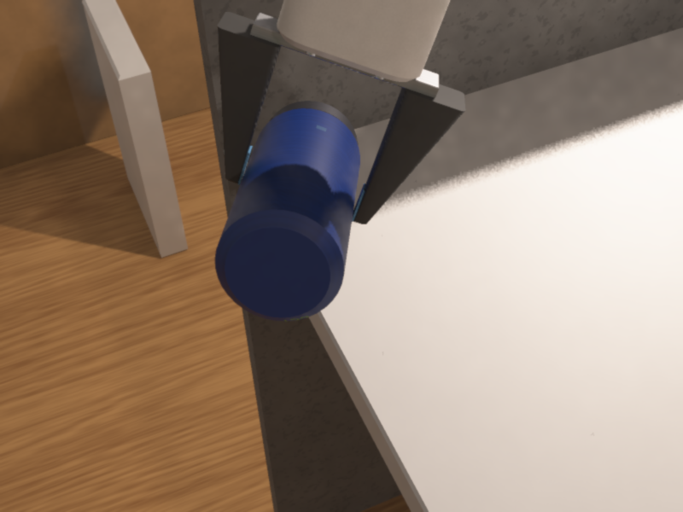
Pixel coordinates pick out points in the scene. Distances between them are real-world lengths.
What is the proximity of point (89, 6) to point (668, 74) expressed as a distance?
0.852m

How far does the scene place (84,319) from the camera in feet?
4.675

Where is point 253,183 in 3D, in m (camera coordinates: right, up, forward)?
(-0.043, 0.035, 0.477)

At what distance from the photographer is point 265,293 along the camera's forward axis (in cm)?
46.1

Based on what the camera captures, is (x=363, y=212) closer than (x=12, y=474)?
Yes

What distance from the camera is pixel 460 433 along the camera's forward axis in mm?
563

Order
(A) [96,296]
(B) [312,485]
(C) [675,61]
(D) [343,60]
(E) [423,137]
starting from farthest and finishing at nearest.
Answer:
(A) [96,296] > (B) [312,485] > (C) [675,61] > (E) [423,137] > (D) [343,60]

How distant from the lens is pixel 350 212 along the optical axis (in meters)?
0.496

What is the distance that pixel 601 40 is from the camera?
0.781m

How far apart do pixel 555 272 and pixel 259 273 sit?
25.8 cm

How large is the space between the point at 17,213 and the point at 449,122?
123.5 centimetres

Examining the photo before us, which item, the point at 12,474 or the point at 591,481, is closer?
the point at 591,481

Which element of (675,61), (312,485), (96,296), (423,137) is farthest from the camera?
(96,296)

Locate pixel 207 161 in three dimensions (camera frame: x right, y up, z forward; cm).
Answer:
(-22.5, 15.9, 164.0)

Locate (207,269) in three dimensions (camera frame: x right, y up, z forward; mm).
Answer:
(-205, -20, 1484)

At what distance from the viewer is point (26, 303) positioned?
144.7 centimetres

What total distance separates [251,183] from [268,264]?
0.160ft

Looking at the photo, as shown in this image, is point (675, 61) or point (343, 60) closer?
point (343, 60)

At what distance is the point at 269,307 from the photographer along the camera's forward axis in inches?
18.31

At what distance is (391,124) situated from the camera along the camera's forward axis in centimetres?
48.4

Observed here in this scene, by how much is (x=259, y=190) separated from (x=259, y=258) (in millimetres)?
36

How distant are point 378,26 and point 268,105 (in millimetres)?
253

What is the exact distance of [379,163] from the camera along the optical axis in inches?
19.44
